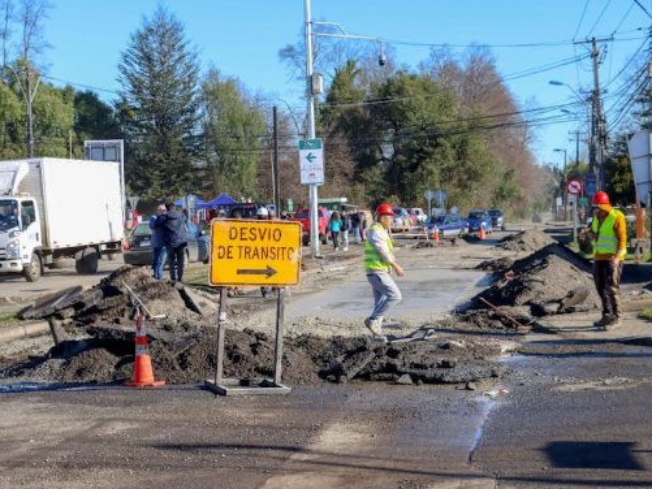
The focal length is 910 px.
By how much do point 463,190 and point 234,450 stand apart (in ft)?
240

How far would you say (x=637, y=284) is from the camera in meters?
20.5

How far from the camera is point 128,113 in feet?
247

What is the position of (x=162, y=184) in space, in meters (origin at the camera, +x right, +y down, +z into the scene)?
(-13.53, -4.99, 75.06)

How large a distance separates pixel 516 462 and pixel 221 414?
2.92m

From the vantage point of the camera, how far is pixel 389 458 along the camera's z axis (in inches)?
270

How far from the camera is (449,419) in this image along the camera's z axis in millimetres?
8105

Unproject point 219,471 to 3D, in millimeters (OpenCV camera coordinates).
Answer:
(-767, 1632, 6543)

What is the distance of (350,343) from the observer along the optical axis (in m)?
11.2

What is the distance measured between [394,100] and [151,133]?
2020 cm

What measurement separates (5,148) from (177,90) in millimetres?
16982

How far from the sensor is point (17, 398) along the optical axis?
9.30 m

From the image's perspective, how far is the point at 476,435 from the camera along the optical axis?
7.52 meters

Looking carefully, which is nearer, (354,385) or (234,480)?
(234,480)

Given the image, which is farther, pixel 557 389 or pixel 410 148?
pixel 410 148

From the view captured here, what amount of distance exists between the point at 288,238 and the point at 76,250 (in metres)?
22.2

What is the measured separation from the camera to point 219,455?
695cm

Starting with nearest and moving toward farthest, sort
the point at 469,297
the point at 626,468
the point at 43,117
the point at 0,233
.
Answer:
the point at 626,468 < the point at 469,297 < the point at 0,233 < the point at 43,117

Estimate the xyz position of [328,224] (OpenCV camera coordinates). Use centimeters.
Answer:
(14, -106, 4797)

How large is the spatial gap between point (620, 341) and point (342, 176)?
66.7 meters

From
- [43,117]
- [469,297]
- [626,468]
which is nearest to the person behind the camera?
[626,468]

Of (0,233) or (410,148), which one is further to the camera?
(410,148)

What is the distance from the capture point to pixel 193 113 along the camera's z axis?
252 feet
